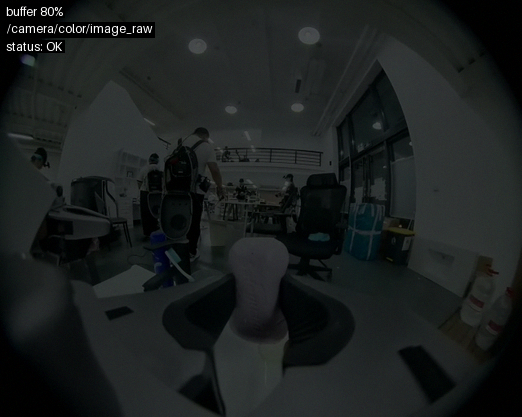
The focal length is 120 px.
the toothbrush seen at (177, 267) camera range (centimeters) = 21
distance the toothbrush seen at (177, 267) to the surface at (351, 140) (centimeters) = 512
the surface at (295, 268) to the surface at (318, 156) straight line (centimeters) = 565
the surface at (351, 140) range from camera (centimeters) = 326
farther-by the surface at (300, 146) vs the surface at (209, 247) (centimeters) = 332
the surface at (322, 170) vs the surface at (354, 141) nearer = surface at (354, 141)
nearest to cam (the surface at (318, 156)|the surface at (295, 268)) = surface at (295, 268)
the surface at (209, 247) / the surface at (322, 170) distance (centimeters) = 530
